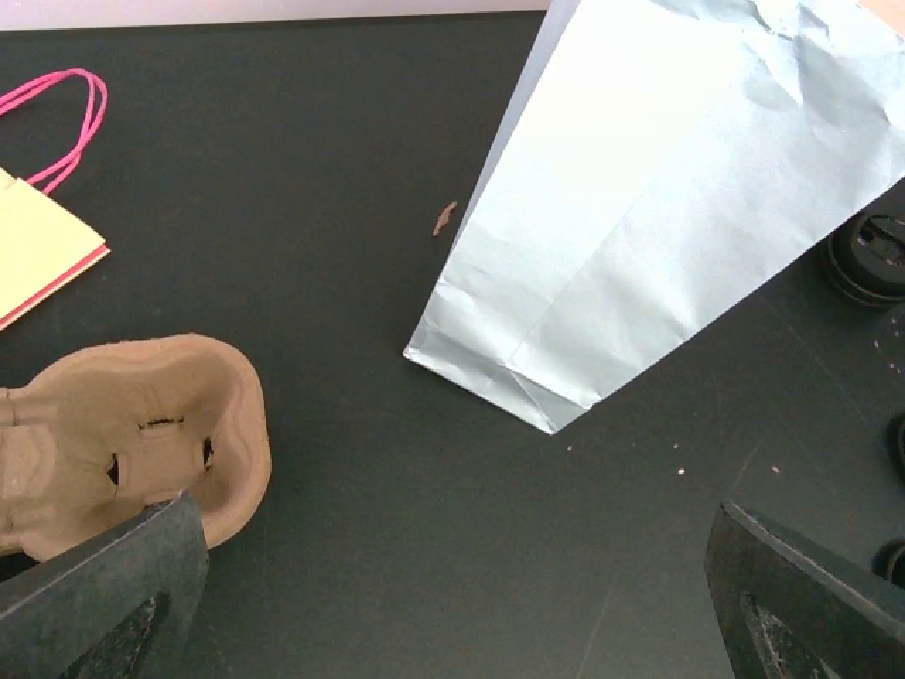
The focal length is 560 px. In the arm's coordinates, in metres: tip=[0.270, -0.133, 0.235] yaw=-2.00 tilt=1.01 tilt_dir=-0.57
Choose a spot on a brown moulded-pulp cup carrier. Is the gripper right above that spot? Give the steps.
Brown moulded-pulp cup carrier: pixel (142, 425)
Spot straight below the gripper: (360, 628)
Gap right in the image ≈ -0.124 m
Gap up in the image ≈ 0.089 m
Image right, in the arm's axes = (cos(yaw), sin(yaw)) = (cos(-2.00), sin(-2.00)) = (-0.416, -0.909)
Image up, in the arm's axes = (-sin(yaw), cos(yaw)) = (0.909, -0.416)
Move = gap right × image right + gap up × image up = -0.124 × (-0.416, -0.909) + 0.089 × (0.909, -0.416) = (0.132, 0.076) m
Goal = tip + move = (0.270, -0.133) + (0.132, 0.076) = (0.402, -0.057) m
Length of the move = √(0.132² + 0.076²) = 0.152 m
Lined up (within 0.02 m)? 0.152 ≥ 0.02, so no
